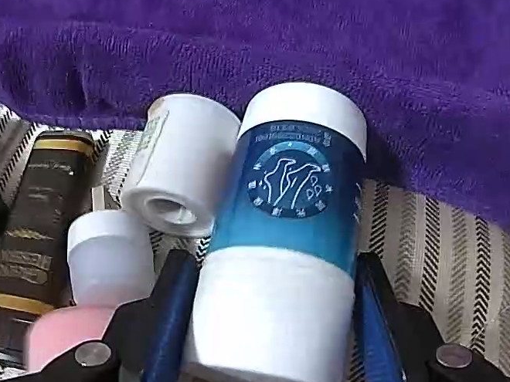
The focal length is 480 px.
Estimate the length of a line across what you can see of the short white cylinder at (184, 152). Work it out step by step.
Real size ≈ 3.9 cm
Opposite edges: (159, 230), (202, 97)
Size in the image = sqrt((202 - 159)^2 + (230 - 97)^2) = 140 px
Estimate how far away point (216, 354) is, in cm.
8.6
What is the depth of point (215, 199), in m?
0.12
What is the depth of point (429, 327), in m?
0.09
